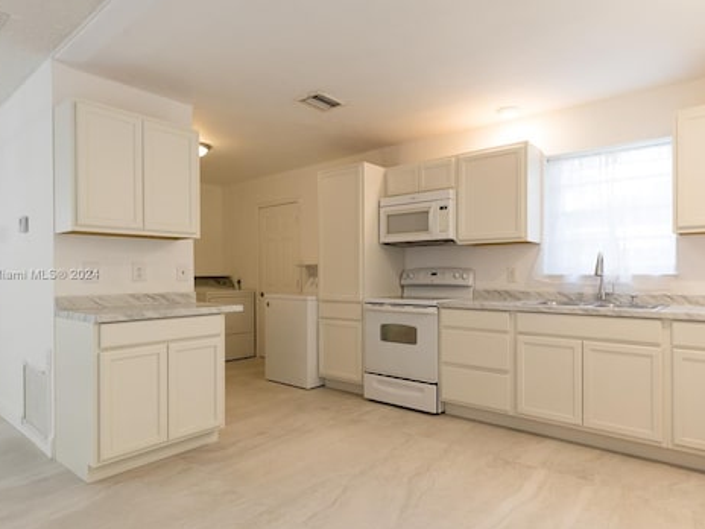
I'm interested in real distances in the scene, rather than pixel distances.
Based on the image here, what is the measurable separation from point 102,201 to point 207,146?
2060 millimetres

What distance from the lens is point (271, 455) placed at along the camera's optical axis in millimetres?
2827

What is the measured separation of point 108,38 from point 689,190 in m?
3.45

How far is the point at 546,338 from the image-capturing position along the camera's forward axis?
2.98 metres

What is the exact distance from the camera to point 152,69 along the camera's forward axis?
3.01m

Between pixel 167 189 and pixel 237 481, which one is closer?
pixel 237 481

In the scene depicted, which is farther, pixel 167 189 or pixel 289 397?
pixel 289 397

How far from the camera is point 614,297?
3.17 metres

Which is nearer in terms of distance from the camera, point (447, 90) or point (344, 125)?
point (447, 90)

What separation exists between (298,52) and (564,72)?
1713 mm

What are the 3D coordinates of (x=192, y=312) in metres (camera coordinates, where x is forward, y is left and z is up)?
(2.83, 0.95, -0.29)

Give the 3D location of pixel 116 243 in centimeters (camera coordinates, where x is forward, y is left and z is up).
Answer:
(318, 155, 13)

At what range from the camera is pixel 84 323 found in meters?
2.57

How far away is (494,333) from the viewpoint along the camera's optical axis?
3260 millimetres

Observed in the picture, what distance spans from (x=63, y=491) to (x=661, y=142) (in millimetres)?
4225

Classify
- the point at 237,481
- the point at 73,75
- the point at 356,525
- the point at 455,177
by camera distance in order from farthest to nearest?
the point at 455,177
the point at 73,75
the point at 237,481
the point at 356,525

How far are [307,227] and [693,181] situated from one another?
403cm

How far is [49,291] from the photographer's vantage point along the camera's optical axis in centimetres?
297

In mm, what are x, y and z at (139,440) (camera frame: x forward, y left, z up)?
(2622, 1174, -978)

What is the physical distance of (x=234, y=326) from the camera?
20.0ft

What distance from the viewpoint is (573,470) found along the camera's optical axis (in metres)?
2.47

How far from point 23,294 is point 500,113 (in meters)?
3.81

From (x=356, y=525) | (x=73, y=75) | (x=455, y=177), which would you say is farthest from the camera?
(x=455, y=177)
